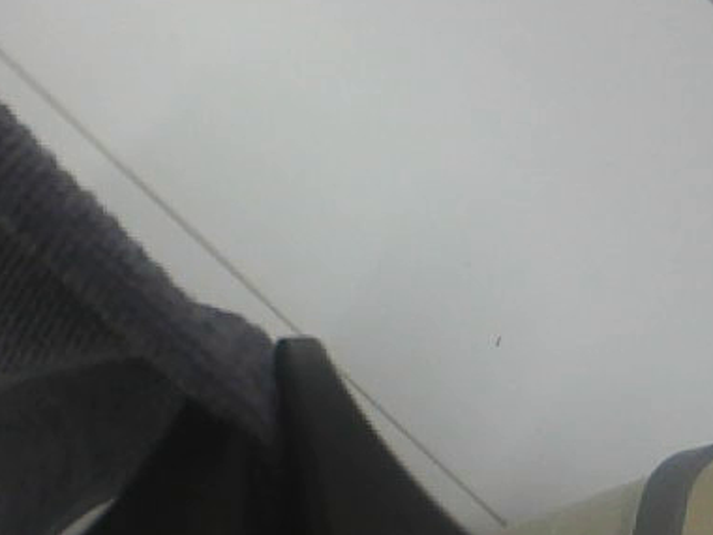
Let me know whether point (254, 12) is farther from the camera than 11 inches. Yes
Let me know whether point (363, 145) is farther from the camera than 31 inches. No
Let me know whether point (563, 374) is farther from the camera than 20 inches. Yes
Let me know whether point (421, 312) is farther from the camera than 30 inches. No
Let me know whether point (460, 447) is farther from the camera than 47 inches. No
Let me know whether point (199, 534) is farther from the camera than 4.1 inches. No
